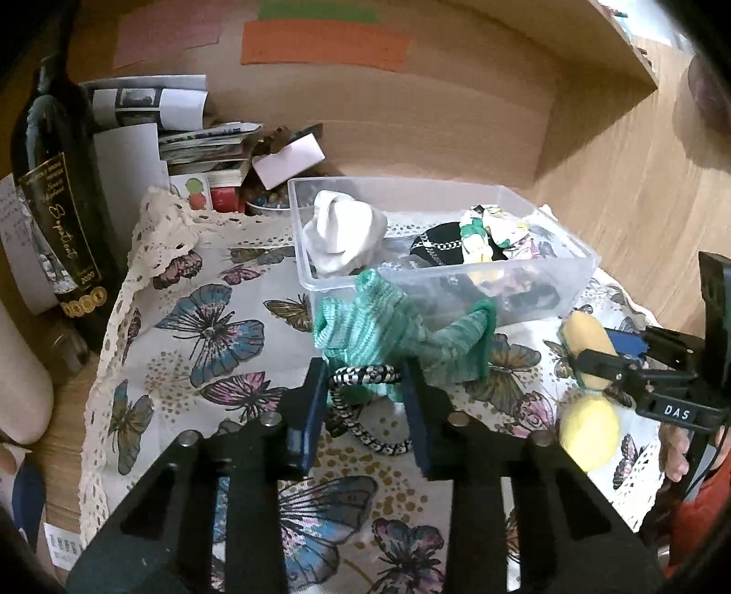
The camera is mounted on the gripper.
How far off is the point at (x=555, y=188) from the point at (x=359, y=511), in m?
=> 0.566
How far off is the point at (x=288, y=501) from the point at (x=307, y=393), in m?
=> 0.066
How far off is the point at (x=372, y=203) from the point at (x=227, y=274), in m?
=> 0.163
For this image, determine the depth of the point at (x=307, y=393). In m, please.
=> 0.092
Would you say the point at (x=372, y=203) or the point at (x=555, y=188) is farther from the camera?
=> point at (x=555, y=188)
Figure out whether the point at (x=226, y=360) or the point at (x=359, y=511) is nearer the camera.
=> point at (x=359, y=511)
What distance separates the point at (x=227, y=274) from the camera, in m?
=> 0.223
